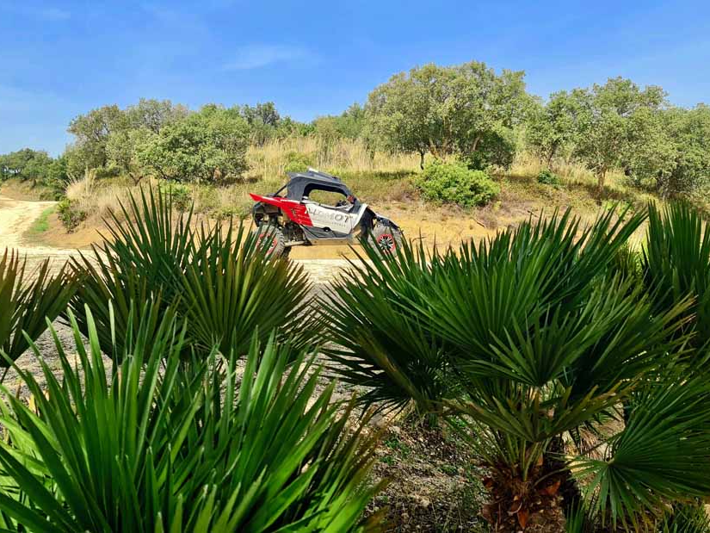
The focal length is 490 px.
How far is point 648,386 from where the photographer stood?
6.03 ft

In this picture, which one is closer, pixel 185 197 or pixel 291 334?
pixel 291 334

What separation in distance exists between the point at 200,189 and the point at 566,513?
16.0 metres

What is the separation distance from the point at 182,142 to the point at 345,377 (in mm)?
17272

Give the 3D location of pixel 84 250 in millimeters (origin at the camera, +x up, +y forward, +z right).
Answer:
(431, 12873, -7111)

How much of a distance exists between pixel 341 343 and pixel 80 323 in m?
1.20

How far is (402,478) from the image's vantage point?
122 inches

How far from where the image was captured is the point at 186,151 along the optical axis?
17.5 m

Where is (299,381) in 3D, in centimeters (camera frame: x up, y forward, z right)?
(-25, 109, -12)

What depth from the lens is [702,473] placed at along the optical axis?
60.6 inches

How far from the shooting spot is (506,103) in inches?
708

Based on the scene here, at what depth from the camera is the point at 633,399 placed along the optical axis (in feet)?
6.90

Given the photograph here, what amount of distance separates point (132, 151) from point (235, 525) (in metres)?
23.2

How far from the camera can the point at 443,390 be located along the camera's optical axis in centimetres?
208

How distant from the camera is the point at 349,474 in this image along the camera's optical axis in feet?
4.05

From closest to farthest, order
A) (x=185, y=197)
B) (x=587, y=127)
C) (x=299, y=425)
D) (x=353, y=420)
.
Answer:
1. (x=299, y=425)
2. (x=353, y=420)
3. (x=185, y=197)
4. (x=587, y=127)

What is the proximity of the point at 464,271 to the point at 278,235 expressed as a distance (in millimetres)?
8537

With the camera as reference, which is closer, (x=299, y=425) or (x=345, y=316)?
(x=299, y=425)

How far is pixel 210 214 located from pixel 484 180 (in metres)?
8.59

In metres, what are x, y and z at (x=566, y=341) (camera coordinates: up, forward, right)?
(-0.29, 1.88, 0.81)

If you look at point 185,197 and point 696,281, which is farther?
point 185,197

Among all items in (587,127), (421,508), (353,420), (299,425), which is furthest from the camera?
(587,127)

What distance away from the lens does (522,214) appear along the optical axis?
1583 centimetres
